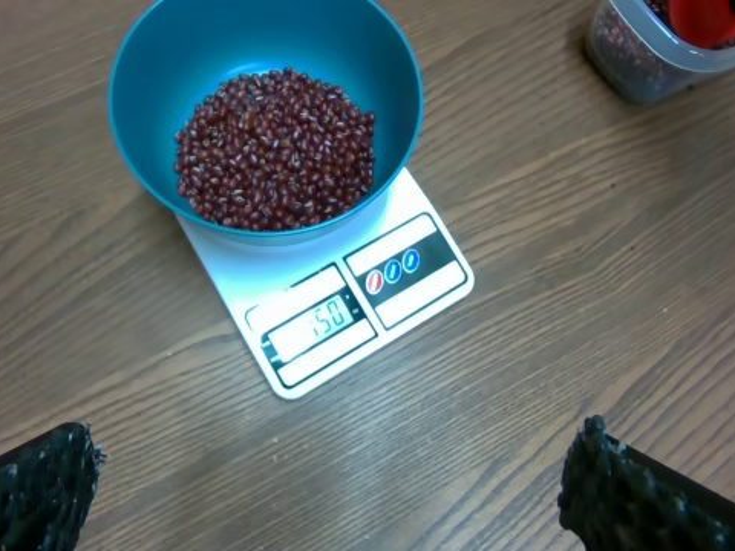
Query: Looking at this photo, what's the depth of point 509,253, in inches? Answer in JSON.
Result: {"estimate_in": 14.3}
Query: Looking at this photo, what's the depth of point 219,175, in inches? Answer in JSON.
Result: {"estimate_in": 11.7}
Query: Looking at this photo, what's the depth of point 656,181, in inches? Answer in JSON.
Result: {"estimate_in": 15.6}
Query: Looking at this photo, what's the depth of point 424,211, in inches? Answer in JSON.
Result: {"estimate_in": 13.5}
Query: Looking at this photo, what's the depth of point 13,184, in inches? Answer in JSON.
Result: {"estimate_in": 13.2}
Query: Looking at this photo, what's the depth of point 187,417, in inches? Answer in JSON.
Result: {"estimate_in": 12.1}
